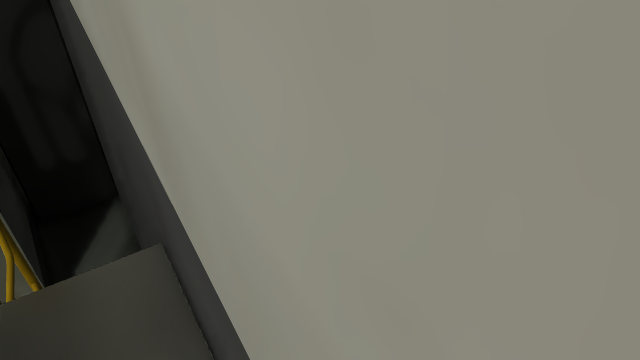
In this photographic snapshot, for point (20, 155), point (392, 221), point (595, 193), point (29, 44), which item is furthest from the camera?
point (20, 155)

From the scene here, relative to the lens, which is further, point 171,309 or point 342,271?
point 171,309

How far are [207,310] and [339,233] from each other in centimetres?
50.4

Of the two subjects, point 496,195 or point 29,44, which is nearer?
point 496,195

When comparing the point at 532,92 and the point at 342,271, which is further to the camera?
the point at 342,271

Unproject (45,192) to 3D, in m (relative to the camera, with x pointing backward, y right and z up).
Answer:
(-2.060, -0.998, -0.045)

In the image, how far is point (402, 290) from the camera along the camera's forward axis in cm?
14.9

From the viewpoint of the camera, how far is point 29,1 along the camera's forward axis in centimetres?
163.3

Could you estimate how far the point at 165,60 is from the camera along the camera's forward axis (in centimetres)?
34.0

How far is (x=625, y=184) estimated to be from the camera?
75mm

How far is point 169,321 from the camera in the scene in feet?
2.688

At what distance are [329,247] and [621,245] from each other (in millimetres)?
118

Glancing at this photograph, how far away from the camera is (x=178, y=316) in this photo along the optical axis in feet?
2.707

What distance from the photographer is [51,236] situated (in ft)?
6.881

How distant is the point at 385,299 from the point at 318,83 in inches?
2.51

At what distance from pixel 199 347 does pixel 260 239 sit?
56.8cm

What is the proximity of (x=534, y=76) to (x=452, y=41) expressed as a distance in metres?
0.018

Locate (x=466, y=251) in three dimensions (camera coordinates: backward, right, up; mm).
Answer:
(-115, 30, -14)

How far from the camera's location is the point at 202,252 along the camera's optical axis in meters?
0.501

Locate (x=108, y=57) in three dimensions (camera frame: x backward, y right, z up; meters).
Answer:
(-0.656, -0.245, 0.142)

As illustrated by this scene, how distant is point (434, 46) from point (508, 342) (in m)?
0.060

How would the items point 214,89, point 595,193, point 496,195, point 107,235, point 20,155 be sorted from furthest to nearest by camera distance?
point 107,235 → point 20,155 → point 214,89 → point 496,195 → point 595,193

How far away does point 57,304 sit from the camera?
2.754 ft
